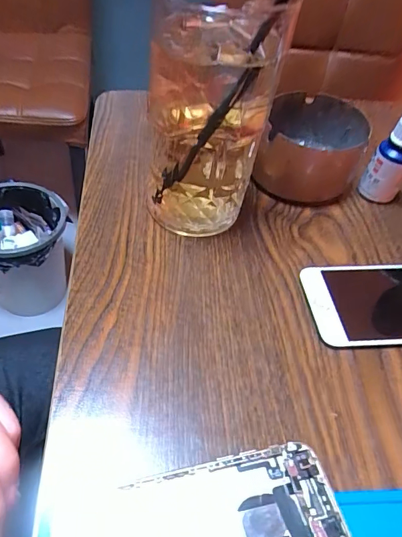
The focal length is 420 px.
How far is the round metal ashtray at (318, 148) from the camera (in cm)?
34.9
